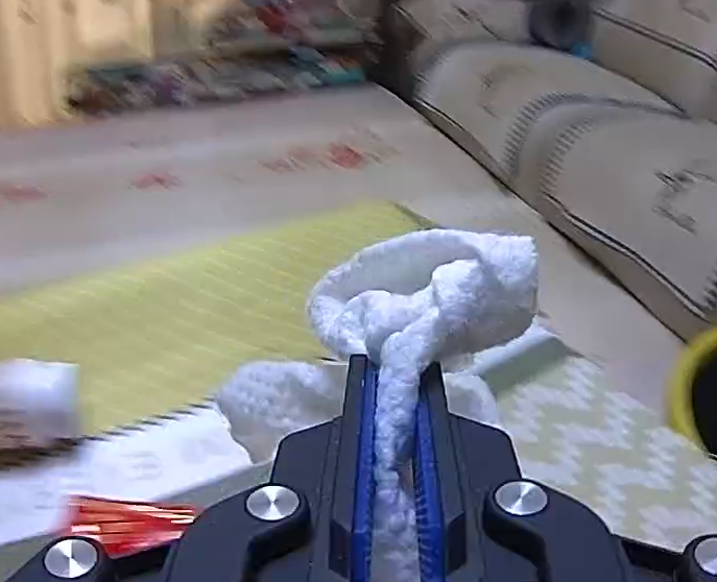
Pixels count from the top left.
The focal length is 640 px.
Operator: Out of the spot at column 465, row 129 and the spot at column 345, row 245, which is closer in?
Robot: the spot at column 345, row 245
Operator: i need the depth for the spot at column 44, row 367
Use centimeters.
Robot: around 30 centimeters
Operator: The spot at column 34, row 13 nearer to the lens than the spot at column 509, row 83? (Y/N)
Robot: N
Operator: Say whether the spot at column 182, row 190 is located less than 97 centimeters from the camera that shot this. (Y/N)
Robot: N
